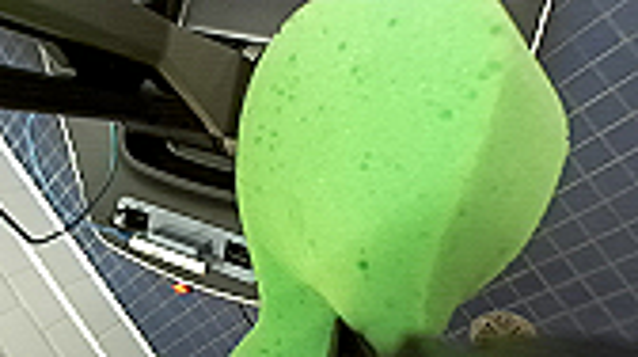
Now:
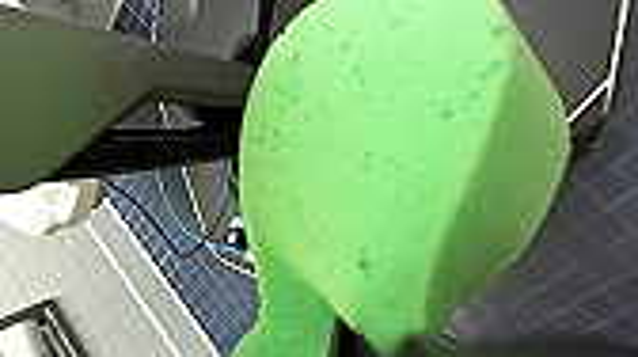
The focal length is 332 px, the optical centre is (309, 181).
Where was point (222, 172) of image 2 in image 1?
[115, 139]
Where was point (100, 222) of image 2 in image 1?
out of view
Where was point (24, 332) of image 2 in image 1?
out of view
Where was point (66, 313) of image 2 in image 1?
out of view
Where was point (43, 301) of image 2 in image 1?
out of view
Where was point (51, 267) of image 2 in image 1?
out of view
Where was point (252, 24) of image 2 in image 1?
out of view
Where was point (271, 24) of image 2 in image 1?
out of view
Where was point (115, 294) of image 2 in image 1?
out of view
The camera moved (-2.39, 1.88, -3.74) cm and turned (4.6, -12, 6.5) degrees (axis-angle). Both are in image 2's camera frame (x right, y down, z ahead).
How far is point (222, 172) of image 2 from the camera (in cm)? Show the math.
In image 1: (115, 139)
Lens distortion: small
Without the rotation = (115, 139) rotated by (-4.6, 12, -6.5) degrees = (198, 185)
Parallax in x = 198 − 222 = -24 px
Pixels from centre = 198 − 309 = -111 px
Depth = (focal length × move right − pixels from centre × move ahead) ÷ parallax = (332 × (-2.39) − (-111) × (-3.74)) ÷ (-24) = (-793.48 − 415.14) ÷ (-24) = -1208.62 ÷ (-24) = 50.4 cm
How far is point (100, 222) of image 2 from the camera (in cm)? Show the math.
In image 1: out of view, so can't triangulate
Depth by eye ≈ 115.8 cm
